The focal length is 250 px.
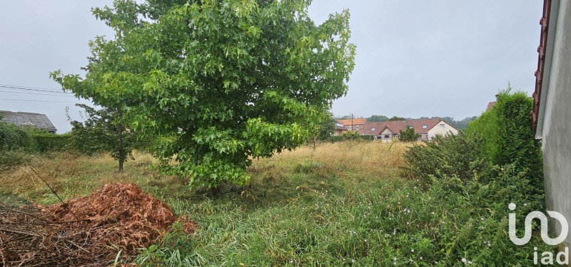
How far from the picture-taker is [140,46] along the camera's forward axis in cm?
416

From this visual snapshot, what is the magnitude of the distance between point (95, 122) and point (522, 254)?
984 cm

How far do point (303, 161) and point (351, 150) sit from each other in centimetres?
309

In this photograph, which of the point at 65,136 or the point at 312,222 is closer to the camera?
the point at 312,222

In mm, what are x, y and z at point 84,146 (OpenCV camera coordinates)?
(-6285, 405, 7824)

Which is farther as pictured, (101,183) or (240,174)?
(101,183)

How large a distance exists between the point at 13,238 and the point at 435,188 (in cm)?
489

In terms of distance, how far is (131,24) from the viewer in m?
4.80

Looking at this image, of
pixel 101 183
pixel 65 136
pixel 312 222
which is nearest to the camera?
pixel 312 222

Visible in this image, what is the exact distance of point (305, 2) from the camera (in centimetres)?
411

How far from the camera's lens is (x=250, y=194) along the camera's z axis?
5.01 metres

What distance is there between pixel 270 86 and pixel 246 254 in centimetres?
269

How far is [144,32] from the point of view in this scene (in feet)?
13.5

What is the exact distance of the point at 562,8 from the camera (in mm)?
2521

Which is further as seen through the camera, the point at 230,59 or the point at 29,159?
the point at 29,159

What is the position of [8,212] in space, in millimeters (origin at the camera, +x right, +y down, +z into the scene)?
(-3182, 913, 2877)

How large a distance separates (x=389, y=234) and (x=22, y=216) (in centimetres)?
425

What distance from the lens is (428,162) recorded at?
5.44 m

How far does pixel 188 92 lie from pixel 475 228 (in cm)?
402

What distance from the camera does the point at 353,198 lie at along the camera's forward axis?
447 centimetres

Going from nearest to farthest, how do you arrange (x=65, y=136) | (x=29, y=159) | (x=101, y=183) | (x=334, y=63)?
(x=334, y=63) < (x=101, y=183) < (x=29, y=159) < (x=65, y=136)

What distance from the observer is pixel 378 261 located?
8.03 feet

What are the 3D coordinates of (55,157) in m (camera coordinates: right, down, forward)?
(-8.58, 0.88, 9.32)
